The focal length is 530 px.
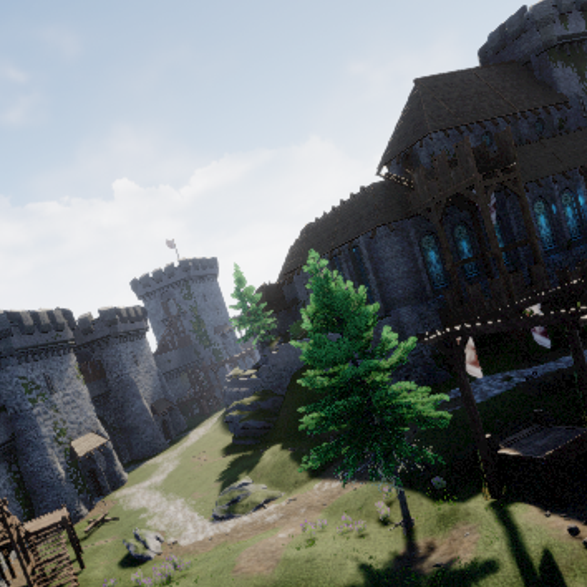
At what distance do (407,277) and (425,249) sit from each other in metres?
2.65

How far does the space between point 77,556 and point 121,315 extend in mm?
36340

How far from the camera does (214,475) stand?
3994 centimetres

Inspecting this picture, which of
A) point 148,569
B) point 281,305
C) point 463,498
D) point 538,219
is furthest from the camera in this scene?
point 281,305

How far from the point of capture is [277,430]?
43.2 meters

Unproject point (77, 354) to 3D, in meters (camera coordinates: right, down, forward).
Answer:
(-25.14, 7.15, 59.38)

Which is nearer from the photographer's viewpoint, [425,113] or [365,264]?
[365,264]

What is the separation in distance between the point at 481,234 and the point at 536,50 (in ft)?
79.4

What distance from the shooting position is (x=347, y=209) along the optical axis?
42.8m

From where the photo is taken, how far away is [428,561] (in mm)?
16938

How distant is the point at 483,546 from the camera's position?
53.9 ft

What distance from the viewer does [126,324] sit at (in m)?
61.8

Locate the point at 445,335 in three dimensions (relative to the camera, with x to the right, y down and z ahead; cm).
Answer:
(535, 165, 1942)

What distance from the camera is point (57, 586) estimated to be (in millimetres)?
22895

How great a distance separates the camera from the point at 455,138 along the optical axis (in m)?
45.9

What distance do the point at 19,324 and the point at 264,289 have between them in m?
27.8

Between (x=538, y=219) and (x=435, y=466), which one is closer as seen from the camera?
(x=435, y=466)

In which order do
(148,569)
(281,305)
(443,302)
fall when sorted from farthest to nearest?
(281,305), (443,302), (148,569)

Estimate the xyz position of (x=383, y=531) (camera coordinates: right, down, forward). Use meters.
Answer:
(3.64, 9.64, 20.42)

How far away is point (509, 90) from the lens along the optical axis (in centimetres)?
5049

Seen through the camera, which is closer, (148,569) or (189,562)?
(189,562)

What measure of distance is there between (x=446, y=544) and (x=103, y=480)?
117 ft

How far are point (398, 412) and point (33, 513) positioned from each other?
107ft
